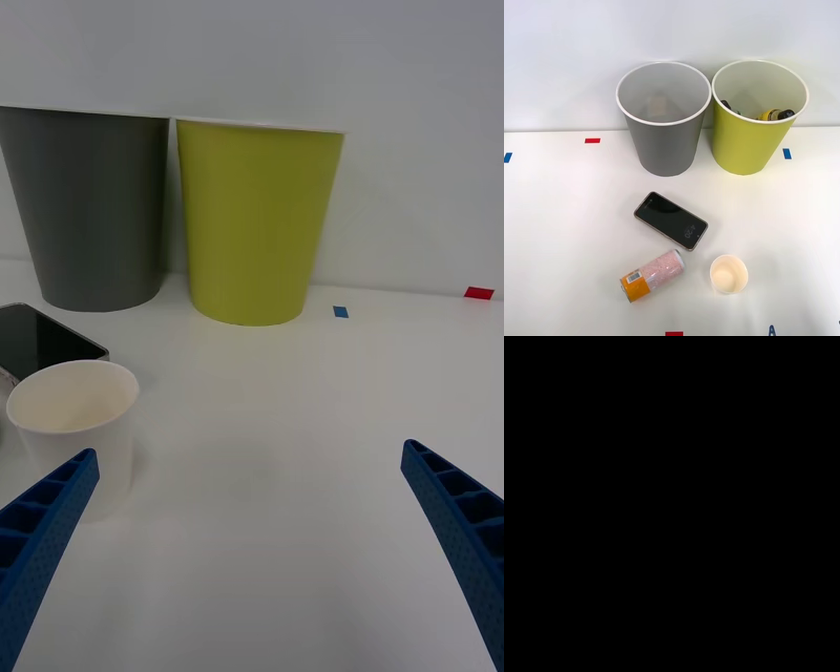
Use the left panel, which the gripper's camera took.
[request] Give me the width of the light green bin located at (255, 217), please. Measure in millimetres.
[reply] About 166 mm, judging by the image.
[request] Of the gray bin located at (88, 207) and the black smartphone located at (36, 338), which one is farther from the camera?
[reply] The gray bin is farther.
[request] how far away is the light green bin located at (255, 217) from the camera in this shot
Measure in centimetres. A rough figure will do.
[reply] Roughly 45 cm.
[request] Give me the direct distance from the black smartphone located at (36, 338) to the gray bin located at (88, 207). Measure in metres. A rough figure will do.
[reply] I'd say 0.16 m.
